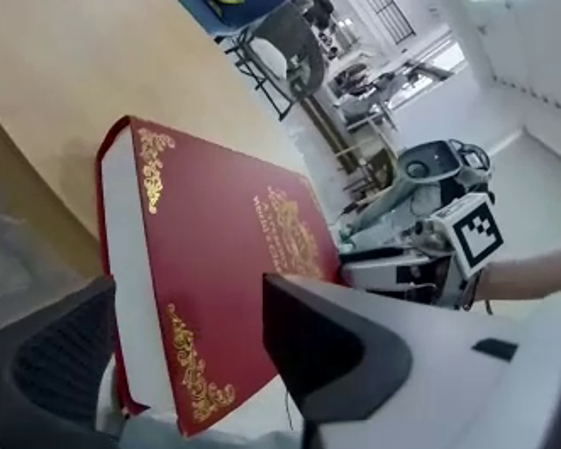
Operator: the camera and the surface at (382,85) more than 190 cm apart?
Robot: yes
Operator: the camera and the surface at (194,256) more than 7 cm apart?
Robot: yes
Operator: the camera and the surface at (178,124) more than 30 cm apart?
Robot: no
Operator: the camera and the surface at (199,277) more than 8 cm apart?
Robot: yes
Operator: the camera and the surface at (248,314) more than 30 cm apart?
Robot: no
